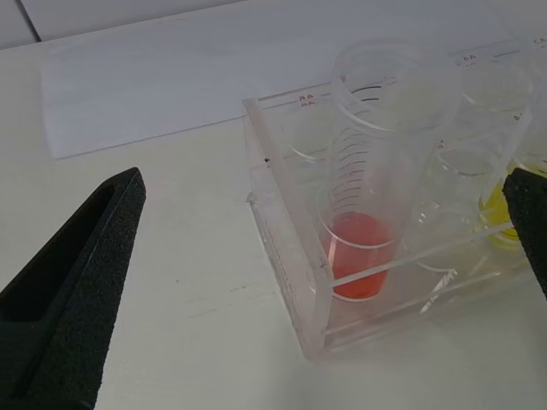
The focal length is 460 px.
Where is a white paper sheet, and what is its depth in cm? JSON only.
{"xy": [156, 87], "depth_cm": 28.1}
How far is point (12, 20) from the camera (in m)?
0.30
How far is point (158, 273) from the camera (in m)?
0.22
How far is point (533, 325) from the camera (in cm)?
20.3
